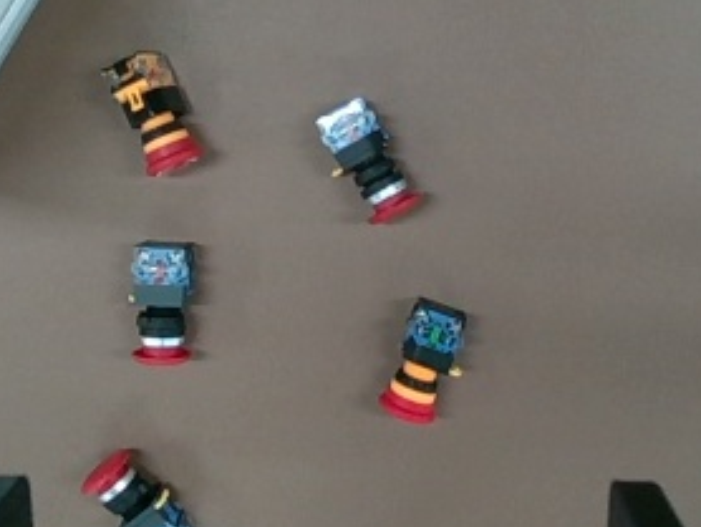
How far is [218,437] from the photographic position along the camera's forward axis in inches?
27.00

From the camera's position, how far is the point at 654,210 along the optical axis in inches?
25.09

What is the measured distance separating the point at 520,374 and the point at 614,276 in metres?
0.091

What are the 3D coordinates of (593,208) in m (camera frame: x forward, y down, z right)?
(0.640, -0.037, 0.161)

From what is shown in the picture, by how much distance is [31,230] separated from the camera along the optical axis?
666mm

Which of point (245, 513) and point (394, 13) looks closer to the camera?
point (394, 13)

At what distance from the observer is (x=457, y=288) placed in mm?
655

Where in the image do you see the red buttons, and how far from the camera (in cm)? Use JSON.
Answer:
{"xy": [109, 475], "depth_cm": 67.4}

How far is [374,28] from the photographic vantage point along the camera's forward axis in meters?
0.626

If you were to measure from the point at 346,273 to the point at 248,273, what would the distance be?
6.6 centimetres

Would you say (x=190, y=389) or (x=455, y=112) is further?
(x=190, y=389)

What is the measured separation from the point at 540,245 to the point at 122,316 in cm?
28.6

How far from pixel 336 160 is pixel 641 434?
27.7cm

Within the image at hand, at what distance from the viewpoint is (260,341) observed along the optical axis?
0.671 m

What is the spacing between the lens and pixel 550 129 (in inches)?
24.87

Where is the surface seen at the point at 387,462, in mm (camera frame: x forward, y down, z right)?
(681, 134, 26)

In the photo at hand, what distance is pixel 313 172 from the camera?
647 millimetres
